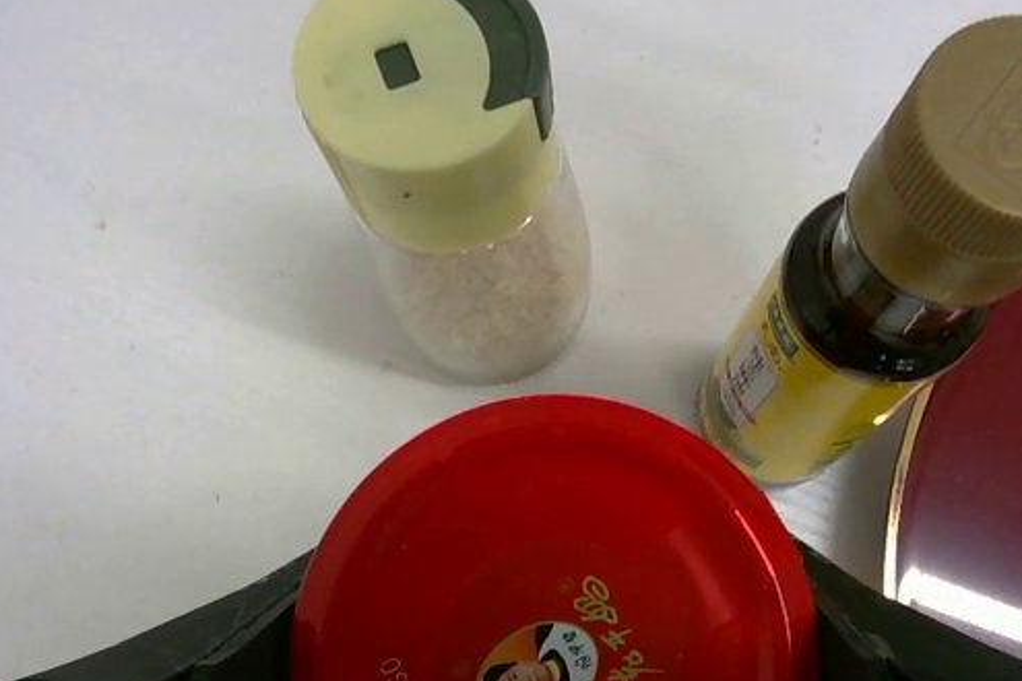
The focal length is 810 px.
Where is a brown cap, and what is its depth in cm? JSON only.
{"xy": [1012, 137], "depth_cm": 9.5}
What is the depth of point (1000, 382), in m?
0.243
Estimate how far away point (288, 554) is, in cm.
23.5
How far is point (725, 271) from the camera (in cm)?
25.3
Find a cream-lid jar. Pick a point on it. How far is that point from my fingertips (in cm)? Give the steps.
Where the fingertips would meet: at (566, 543), depth: about 14.9 cm
Cream-lid jar: at (422, 50), depth: about 14.7 cm
Forward = object depth - fingertip depth = 14.7 - 14.9 = -0.2 cm
Right of the fingertips: about -2.6 cm
Down from the fingertips: about -9.1 cm
Distance = sqrt(forward^2 + right^2 + down^2) = sqrt((-0.2)^2 + (-2.6)^2 + (-9.1)^2) = 9.5 cm
